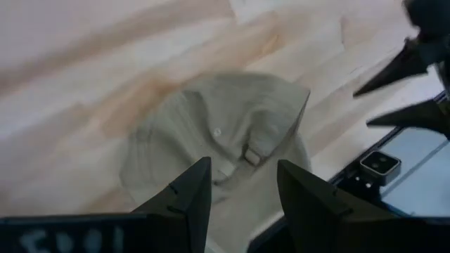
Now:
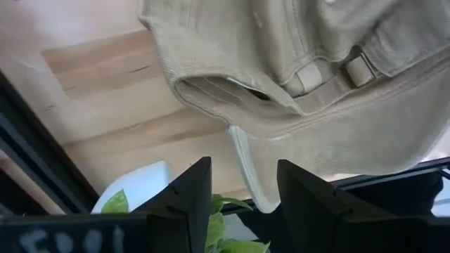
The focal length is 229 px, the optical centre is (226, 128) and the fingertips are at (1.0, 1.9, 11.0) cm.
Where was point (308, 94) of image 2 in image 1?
[230, 178]
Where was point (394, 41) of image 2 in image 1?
[260, 139]
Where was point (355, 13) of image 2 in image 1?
[234, 134]
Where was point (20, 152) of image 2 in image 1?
out of view
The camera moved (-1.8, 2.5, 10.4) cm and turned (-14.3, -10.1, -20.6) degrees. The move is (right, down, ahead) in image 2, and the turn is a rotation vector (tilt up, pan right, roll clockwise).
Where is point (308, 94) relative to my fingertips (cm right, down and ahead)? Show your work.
In image 1: (230, 178)
Lens distortion: small
Corrected for the turn = (230, 178) rotated by (14.3, 10.1, 20.6) degrees = (262, 127)
Shift in x = 262 - 308 = -46 px
Pixels from centre = 262 - 226 = 36 px
Depth = (focal length * move right - pixels from centre * move ahead) / shift = (229 * (-1.8) - 36 * 10.4) / (-46) = (-412.2 - 374.4) / (-46) = -786.6 / (-46) = 17.1 cm
Right of the camera = (x - centre x) * depth / focal length = (308 - 226) * 17.1 / 229 = 6.1 cm
Down from the camera = (y - centre y) * depth / focal length = (94 - 128) * 17.1 / 229 = -2.5 cm
Offset = (right, down, depth) - fingertips = (6.1, -2.5, 17.1) - (1.0, 1.9, 11.0) = (5.1, -4.4, 6.1) cm
Would the fingertips close on that exact spot? no
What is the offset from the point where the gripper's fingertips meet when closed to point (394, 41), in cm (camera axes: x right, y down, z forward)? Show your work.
In image 1: (260, 139)
Lens distortion: small
Corrected for the turn = (260, 139) rotated by (14.3, 10.1, 20.6) degrees = (307, 101)
Shift in x = 307 - 394 = -87 px
Pixels from centre = 307 - 226 = 81 px
Depth = (focal length * move right - pixels from centre * move ahead) / shift = (229 * (-1.8) - 81 * 10.4) / (-87) = (-412.2 - 842.4) / (-87) = -1254.6 / (-87) = 14.4 cm
Right of the camera ≈ 10.7 cm
Down from the camera ≈ -5.6 cm
Offset = (right, down, depth) - fingertips = (10.7, -5.6, 14.4) - (1.0, 1.9, 11.0) = (9.7, -7.5, 3.4) cm
Would the fingertips close on that exact spot? no
